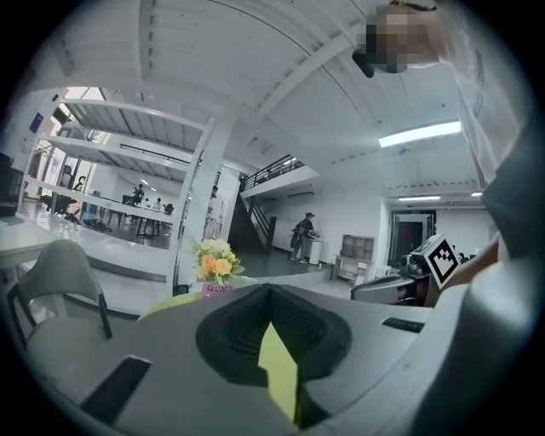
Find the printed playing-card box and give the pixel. not visible
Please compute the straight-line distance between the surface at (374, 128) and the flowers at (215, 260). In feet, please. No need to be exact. 9 feet
